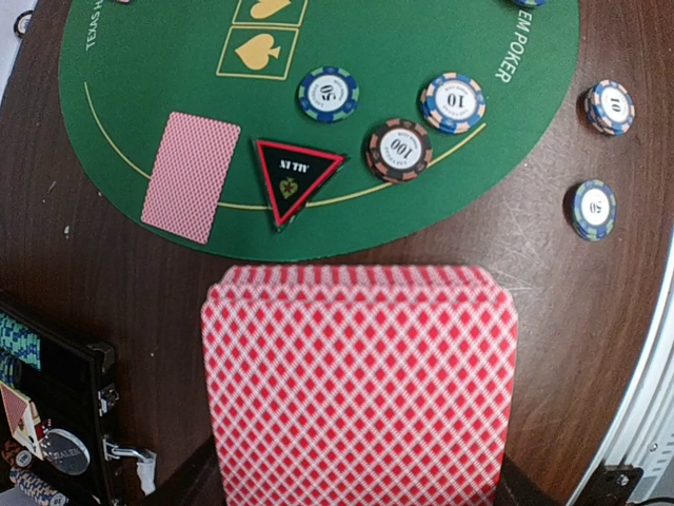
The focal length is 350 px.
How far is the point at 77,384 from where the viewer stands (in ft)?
0.812

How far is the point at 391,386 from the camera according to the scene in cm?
6.4

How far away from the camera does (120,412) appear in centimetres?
27.5

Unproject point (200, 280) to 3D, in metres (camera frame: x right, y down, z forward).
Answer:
(-0.109, 0.013, 0.249)

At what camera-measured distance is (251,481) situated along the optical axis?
0.070 metres

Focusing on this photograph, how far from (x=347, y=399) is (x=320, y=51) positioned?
23.5cm

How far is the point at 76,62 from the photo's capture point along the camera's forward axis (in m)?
0.233

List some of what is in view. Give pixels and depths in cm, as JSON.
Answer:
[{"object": "deck", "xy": [358, 390], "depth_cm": 6.5}]

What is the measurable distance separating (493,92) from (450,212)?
0.093m

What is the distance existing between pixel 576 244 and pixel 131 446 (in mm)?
438

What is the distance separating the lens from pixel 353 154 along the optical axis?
0.228 metres

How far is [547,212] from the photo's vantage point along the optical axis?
22.4 cm

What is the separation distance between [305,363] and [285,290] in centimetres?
1.5

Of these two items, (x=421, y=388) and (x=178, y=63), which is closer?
(x=421, y=388)

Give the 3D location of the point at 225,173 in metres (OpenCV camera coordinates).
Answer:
(-0.085, -0.064, 0.236)

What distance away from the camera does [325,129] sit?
227 mm

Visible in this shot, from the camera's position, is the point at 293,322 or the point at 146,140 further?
the point at 146,140

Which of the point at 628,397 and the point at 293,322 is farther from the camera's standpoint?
the point at 628,397
